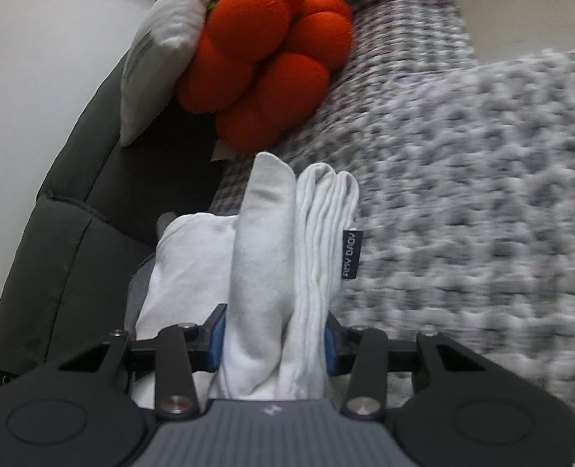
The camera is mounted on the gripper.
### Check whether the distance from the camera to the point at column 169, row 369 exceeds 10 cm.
No.

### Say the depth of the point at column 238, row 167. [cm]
Roughly 66.7 cm from the viewpoint.

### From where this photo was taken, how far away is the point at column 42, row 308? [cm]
About 55.3 cm from the camera.

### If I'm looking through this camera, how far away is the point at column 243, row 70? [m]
Maybe 0.469 m.

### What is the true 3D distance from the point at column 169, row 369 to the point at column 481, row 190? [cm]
Roughly 24.0 cm.

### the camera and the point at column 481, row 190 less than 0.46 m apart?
Yes.

